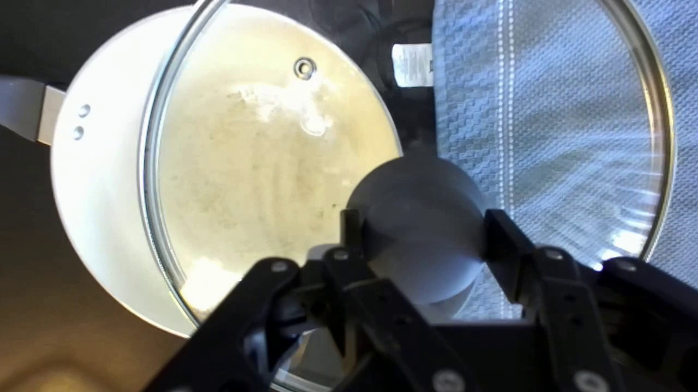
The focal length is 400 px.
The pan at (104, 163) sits 334 millimeters from the camera.
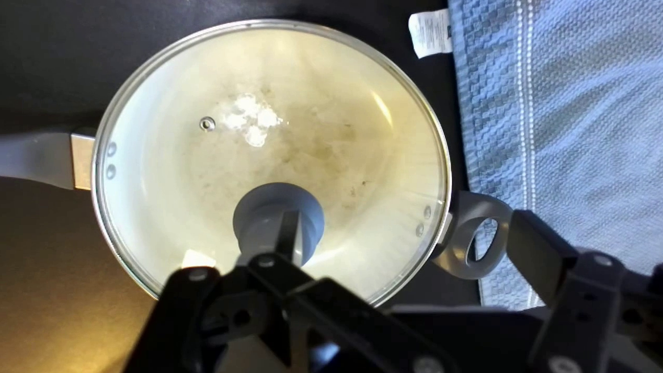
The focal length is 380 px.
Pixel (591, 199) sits 402 millimeters from the camera.
